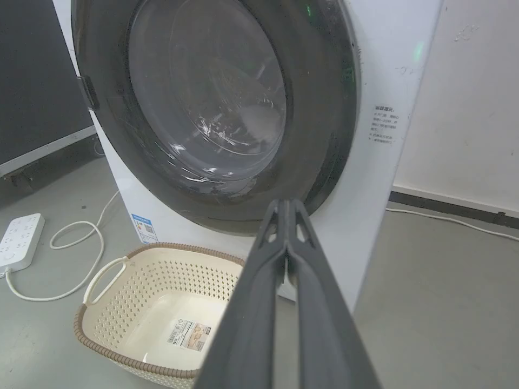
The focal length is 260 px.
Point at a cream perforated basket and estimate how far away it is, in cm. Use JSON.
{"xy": [148, 323], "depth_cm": 59.3}
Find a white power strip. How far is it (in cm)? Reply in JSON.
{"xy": [13, 255], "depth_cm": 72.7}
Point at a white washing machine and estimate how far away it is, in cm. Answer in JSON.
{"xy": [251, 92], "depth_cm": 41.2}
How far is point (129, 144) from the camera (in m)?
0.50
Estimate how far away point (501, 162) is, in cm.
75.4
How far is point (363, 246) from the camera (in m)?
0.44
